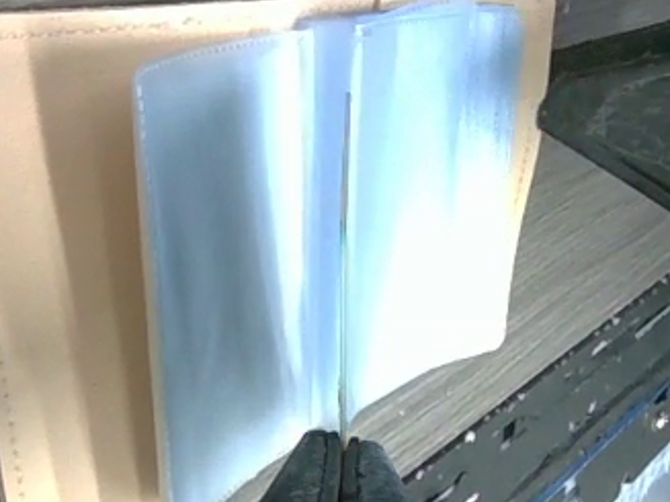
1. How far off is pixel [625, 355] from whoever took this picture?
37.8 cm.
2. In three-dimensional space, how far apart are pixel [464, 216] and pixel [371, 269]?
3.7 cm.
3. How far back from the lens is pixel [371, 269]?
21.3 cm.
